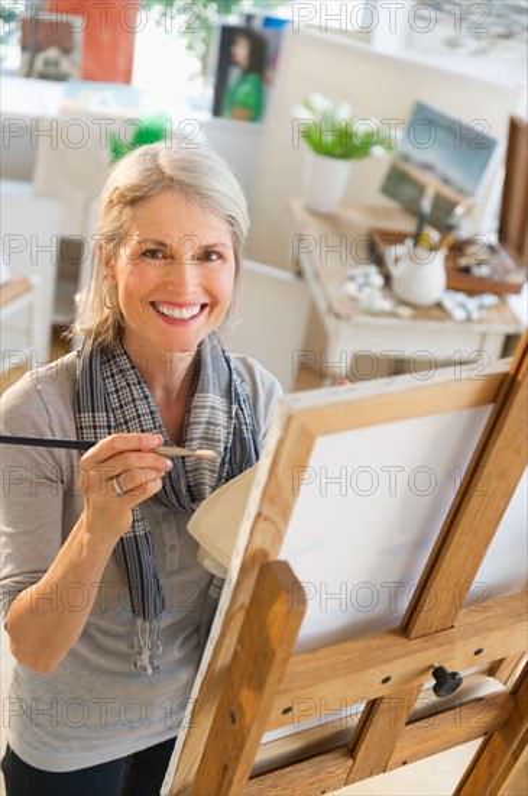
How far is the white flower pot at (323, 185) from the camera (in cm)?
294.3
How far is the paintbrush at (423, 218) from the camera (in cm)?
278.3
